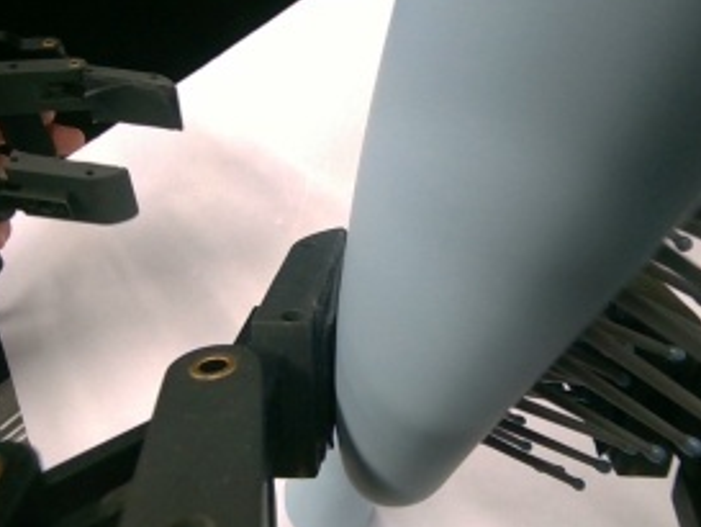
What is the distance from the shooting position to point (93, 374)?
30.5 centimetres

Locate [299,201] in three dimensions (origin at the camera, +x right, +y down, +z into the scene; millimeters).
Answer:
(-29, -36, 333)

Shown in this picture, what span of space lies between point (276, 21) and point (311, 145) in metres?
0.207

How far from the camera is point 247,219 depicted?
34.0 centimetres

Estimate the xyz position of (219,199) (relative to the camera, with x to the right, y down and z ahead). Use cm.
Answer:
(-8.2, -4.1, 36.4)

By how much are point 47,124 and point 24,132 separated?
11 mm

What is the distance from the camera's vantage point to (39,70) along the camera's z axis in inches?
9.86

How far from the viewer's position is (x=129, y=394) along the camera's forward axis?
11.27 inches

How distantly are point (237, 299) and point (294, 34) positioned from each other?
0.924 feet

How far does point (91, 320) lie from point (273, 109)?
188 millimetres

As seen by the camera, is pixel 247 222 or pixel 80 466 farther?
pixel 247 222

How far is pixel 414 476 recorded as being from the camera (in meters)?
0.085

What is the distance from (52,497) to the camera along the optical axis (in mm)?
65

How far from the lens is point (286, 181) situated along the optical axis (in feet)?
1.146

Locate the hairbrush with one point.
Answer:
(530, 183)

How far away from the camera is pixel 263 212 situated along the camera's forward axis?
13.36 inches

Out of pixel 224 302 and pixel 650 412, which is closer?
pixel 650 412

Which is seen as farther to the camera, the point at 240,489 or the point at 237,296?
the point at 237,296
